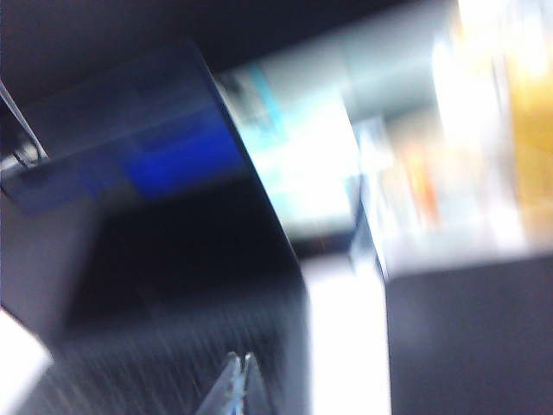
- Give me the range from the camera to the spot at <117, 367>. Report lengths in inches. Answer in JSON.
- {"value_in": 15.9}
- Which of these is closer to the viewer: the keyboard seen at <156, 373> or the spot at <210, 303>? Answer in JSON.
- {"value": "keyboard seen at <156, 373>"}
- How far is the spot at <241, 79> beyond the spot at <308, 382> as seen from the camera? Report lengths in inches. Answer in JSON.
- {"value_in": 5.2}
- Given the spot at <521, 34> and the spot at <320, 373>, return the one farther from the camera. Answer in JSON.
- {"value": "spot at <521, 34>"}
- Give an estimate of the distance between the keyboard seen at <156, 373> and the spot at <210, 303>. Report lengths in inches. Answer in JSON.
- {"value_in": 3.4}
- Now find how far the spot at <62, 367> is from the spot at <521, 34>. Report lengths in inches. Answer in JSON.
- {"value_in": 24.0}
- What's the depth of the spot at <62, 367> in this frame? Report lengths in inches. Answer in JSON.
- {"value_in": 17.0}
